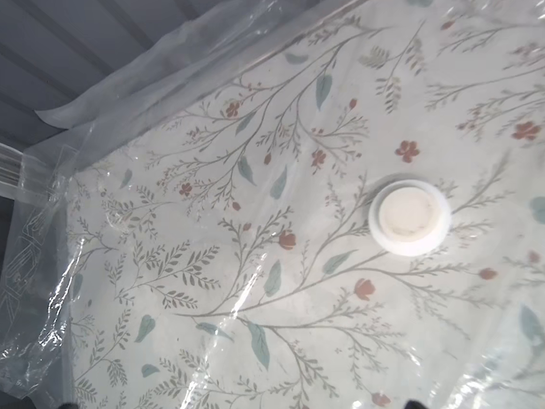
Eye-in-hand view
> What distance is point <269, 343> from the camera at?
Roughly 272 millimetres from the viewpoint.
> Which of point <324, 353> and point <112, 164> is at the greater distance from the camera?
That would be point <112, 164>.
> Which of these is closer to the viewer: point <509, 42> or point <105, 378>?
Point <509, 42> sits closer.
